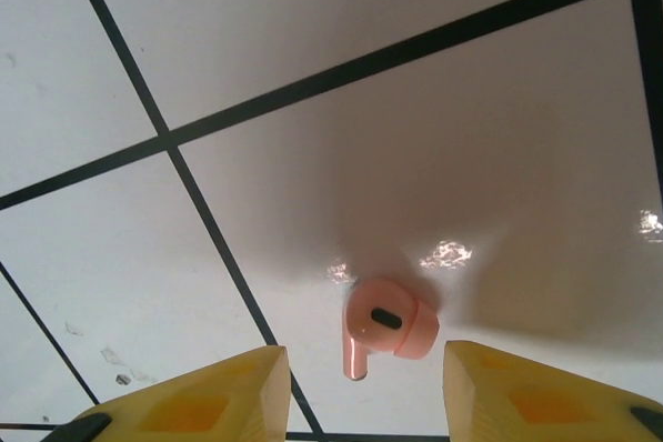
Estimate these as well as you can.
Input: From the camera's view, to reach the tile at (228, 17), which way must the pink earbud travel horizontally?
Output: Left
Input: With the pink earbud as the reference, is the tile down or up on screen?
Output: Up
